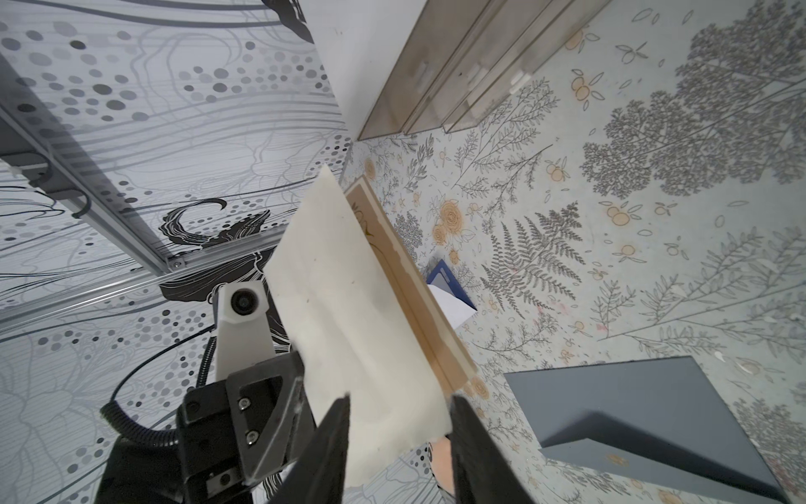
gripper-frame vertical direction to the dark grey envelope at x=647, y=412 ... down
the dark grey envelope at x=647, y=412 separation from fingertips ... 28 centimetres
